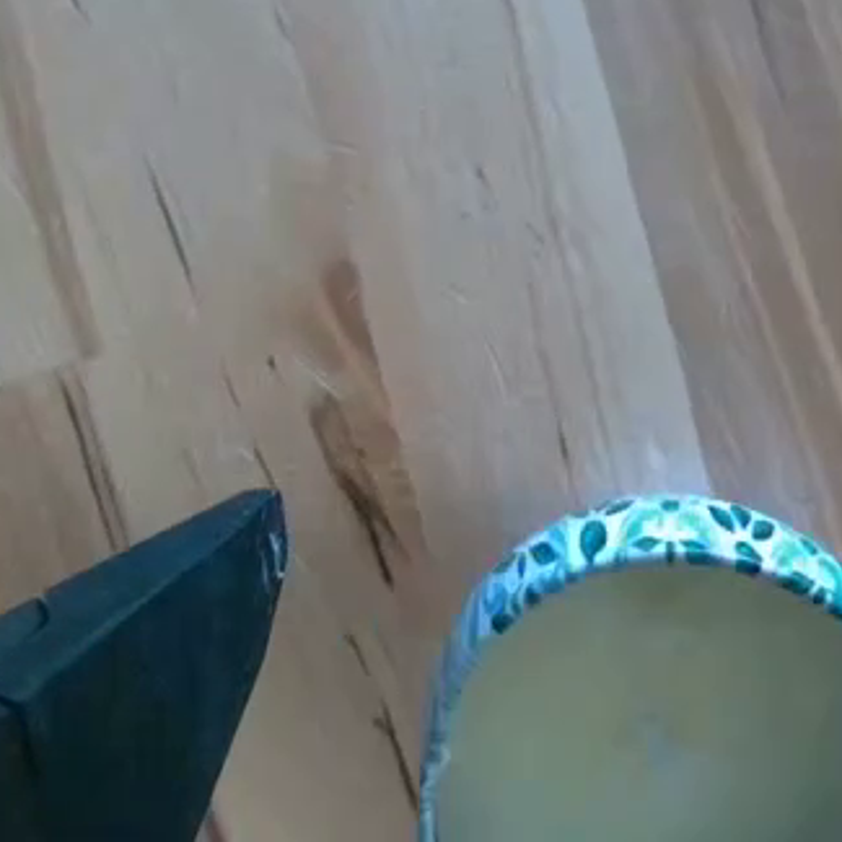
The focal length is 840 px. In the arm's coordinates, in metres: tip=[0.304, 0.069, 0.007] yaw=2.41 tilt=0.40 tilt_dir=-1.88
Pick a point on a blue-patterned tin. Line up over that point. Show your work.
Blue-patterned tin: pixel (682, 672)
Where the gripper would land: (600, 520)
Gap right in the image ≈ 0.010 m
Gap up in the image ≈ -0.016 m
Image right, in the arm's axes = (cos(yaw), sin(yaw)) = (cos(2.41), sin(2.41)) = (-0.744, 0.668)
Image up, in the arm's axes = (-sin(yaw), cos(yaw)) = (-0.668, -0.744)
Move = gap right · image right + gap up · image up = 0.010 · (-0.744, 0.668) + (-0.016) · (-0.668, -0.744) = (0.003, 0.019) m
New position = tip + move = (0.304, 0.069) + (0.003, 0.019) = (0.307, 0.088) m
Distance to move = √(0.003² + 0.019²) = 0.019 m
Lined up to begin with (within 0.02 m)? 0.019 < 0.02, so yes
